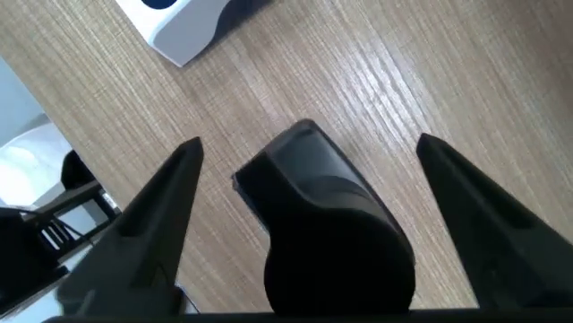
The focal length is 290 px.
the spot at column 166, row 145 depth: 193 millimeters
the spot at column 433, row 242 depth: 193 millimeters
the spot at column 193, row 258 depth: 204 millimeters
the spot at column 469, row 213 depth: 87 millimeters
the spot at column 501, row 207 depth: 79 millimeters
the spot at column 389, row 175 depth: 189 millimeters
depth to the spot at column 475, row 37: 175 millimeters
distance between the spot at column 469, row 213 and the spot at column 193, row 258: 175 millimeters
